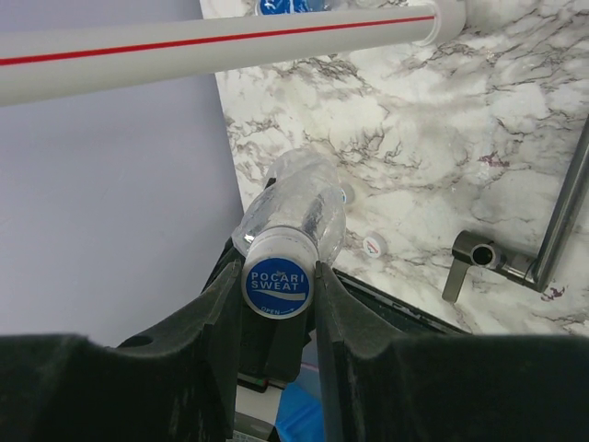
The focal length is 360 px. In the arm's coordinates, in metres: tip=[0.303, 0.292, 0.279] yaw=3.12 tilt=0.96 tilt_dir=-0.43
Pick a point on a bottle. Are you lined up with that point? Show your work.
Bottle: at (291, 229)
Going straight down, the gripper lands at: (283, 270)
Offset right in the picture ≈ -0.007 m, after correcting for the viewing angle (in raw pixels, the point is right of the landing spot)
Offset up in the picture ≈ 0.013 m
Picture right, in the arm's axes = (cos(yaw), sin(yaw)) = (cos(3.12), sin(3.12)) = (-1.000, 0.022)
Picture up, in the arm's axes = (-sin(yaw), cos(yaw)) = (-0.022, -1.000)
Move = offset right · picture right + offset up · picture up = -0.007 · (-1.000, 0.022) + 0.013 · (-0.022, -1.000) = (0.007, -0.013) m
Goal = tip + move = (0.303, 0.292) + (0.007, -0.013) = (0.310, 0.279) m
Length of the move = √(0.007² + (-0.013)²) = 0.015 m
Lined up (within 0.02 m)? 0.015 < 0.02, so yes
